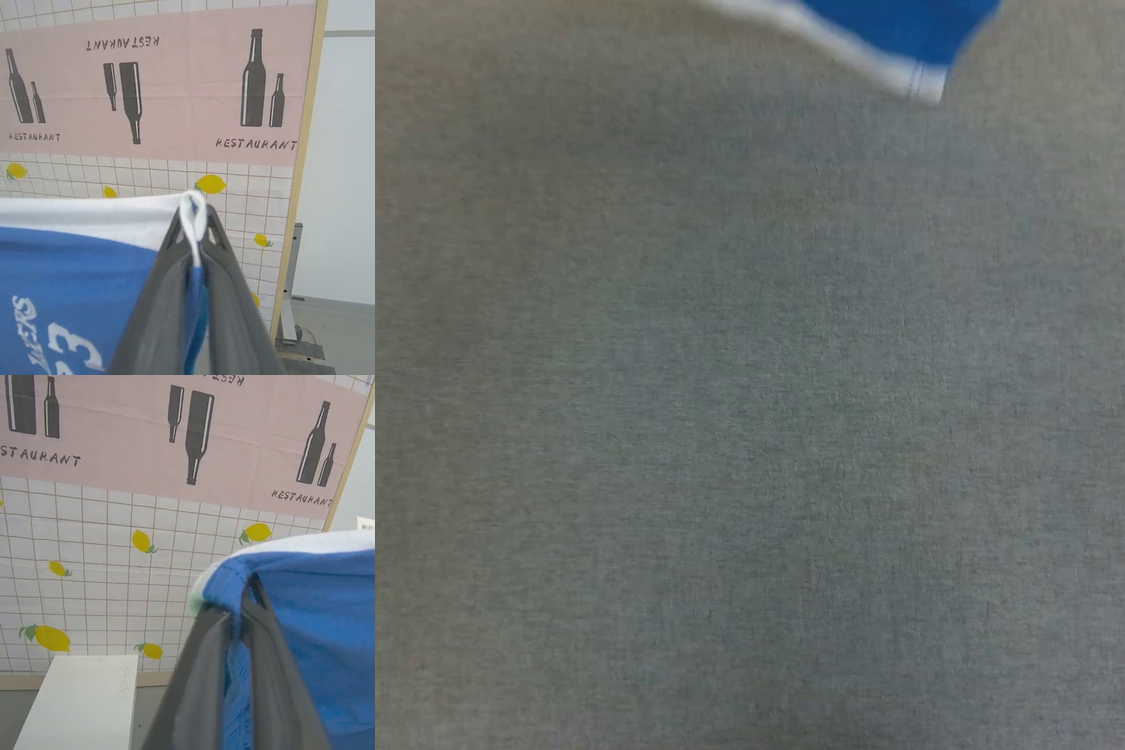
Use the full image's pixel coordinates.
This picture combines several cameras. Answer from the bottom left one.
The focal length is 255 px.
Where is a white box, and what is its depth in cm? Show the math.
Location: (81, 703)
Endpoints: (33, 702), (134, 702)
Span in the image = 134 - 33 = 101 px
True span ≈ 21.9 cm
Depth = focal length · true span / span in the image = 255 · 21.9 / 101 = 55.3 cm
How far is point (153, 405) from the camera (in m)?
0.474
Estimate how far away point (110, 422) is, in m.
0.468
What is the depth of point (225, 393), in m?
0.496
